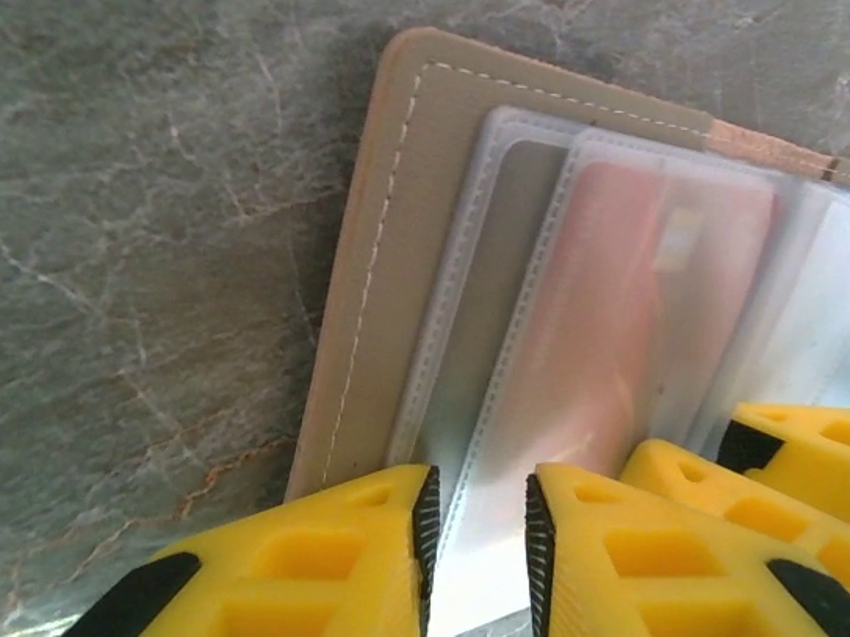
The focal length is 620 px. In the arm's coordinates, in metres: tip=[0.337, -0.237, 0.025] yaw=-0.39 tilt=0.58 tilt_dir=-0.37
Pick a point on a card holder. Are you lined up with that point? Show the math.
Card holder: pixel (379, 277)
Going straight down, the gripper lands at: (463, 470)
Error right in the picture ≈ -0.009 m
Error up in the picture ≈ 0.035 m
Picture right, in the arm's axes = (cos(yaw), sin(yaw)) = (cos(-0.39), sin(-0.39)) = (0.925, -0.380)
Picture up, in the arm's axes = (-sin(yaw), cos(yaw)) = (0.380, 0.925)
Move = error right * picture right + error up * picture up = -0.009 * (0.925, -0.380) + 0.035 * (0.380, 0.925) = (0.005, 0.036) m
Goal = tip + move = (0.337, -0.237) + (0.005, 0.036) = (0.342, -0.201) m
Length of the move = sqrt(0.005^2 + 0.036^2) = 0.036 m
Lined up (within 0.02 m)? 0.036 >= 0.02, so no
